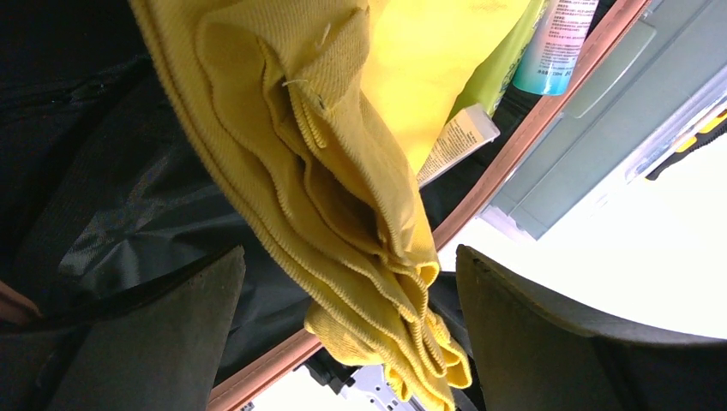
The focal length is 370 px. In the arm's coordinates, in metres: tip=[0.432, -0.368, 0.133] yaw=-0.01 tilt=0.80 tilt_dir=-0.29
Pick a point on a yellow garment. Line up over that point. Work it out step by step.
Yellow garment: pixel (324, 229)
Spot straight below the gripper: (347, 251)
Gap right in the image ≈ -0.006 m
Gap up in the image ≈ 0.026 m
Image right, in the arm's axes = (cos(yaw), sin(yaw)) = (cos(-0.01), sin(-0.01)) = (1.000, -0.010)
Image up, in the arm's axes = (-sin(yaw), cos(yaw)) = (0.010, 1.000)
Move = gap right × image right + gap up × image up = -0.006 × (1.000, -0.010) + 0.026 × (0.010, 1.000) = (-0.006, 0.026) m
Target = tip + move = (0.432, -0.368) + (-0.006, 0.026) = (0.426, -0.342) m
Length of the move = √((-0.006)² + 0.026²) = 0.027 m
Lined up before the move (within 0.02 m)? 0.027 ≥ 0.02, so no
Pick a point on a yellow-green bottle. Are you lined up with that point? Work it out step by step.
Yellow-green bottle: pixel (488, 83)
Spot straight below the gripper: (347, 251)
Gap right in the image ≈ 0.213 m
Gap up in the image ≈ -0.089 m, after correcting for the viewing angle (in raw pixels, the point is above the landing spot)
Image right, in the arm's axes = (cos(yaw), sin(yaw)) = (cos(-0.01), sin(-0.01)) = (1.000, -0.010)
Image up, in the arm's axes = (-sin(yaw), cos(yaw)) = (0.010, 1.000)
Move = gap right × image right + gap up × image up = 0.213 × (1.000, -0.010) + (-0.089) × (0.010, 1.000) = (0.212, -0.091) m
Target = tip + move = (0.432, -0.368) + (0.212, -0.091) = (0.644, -0.459) m
Length of the move = √(0.212² + (-0.091)²) = 0.231 m
Lined up (within 0.02 m)? 0.231 ≥ 0.02, so no
